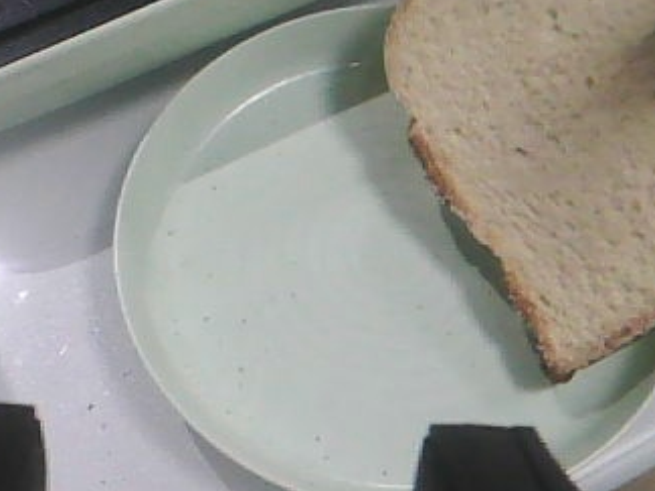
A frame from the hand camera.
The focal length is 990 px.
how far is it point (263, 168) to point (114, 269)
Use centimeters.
The vector from point (263, 168) to point (114, 269) has a length of 6.5 cm.
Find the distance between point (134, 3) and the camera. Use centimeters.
Point (134, 3) sits 32.0 cm from the camera.
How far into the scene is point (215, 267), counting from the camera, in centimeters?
Relative to the camera, point (215, 267) sits at a depth of 33.8 cm.
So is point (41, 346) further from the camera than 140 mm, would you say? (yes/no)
Yes
